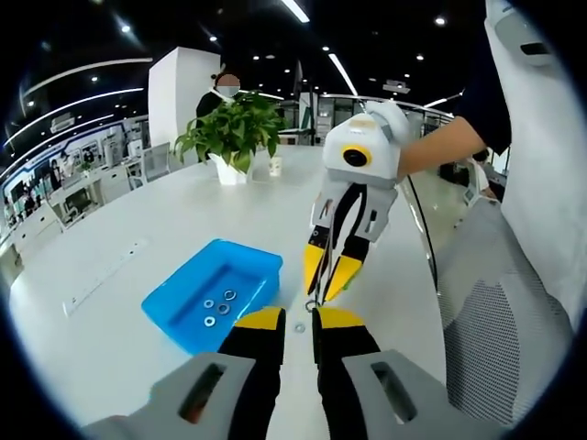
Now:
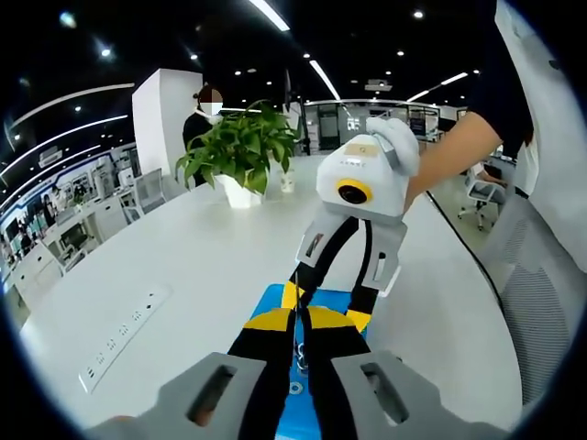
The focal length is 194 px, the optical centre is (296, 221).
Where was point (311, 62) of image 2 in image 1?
[330, 56]
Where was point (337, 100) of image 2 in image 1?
[354, 96]
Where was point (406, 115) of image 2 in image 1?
[422, 120]
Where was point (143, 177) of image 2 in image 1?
[152, 149]
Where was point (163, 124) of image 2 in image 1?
[177, 100]
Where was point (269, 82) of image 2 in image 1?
[287, 70]
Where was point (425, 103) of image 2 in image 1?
[441, 111]
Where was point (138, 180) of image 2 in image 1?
[147, 151]
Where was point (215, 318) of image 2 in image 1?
[177, 264]
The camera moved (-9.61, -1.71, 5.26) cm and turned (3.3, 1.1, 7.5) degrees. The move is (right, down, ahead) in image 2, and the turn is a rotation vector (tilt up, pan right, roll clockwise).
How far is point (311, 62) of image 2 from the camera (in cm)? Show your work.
Same point in image 1: (330, 56)
Lens distortion: too large to triangulate
Depth ≈ 303.5 cm
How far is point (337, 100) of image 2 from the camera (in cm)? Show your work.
Same point in image 1: (354, 96)
Lens distortion: too large to triangulate
Depth ≈ 485.8 cm
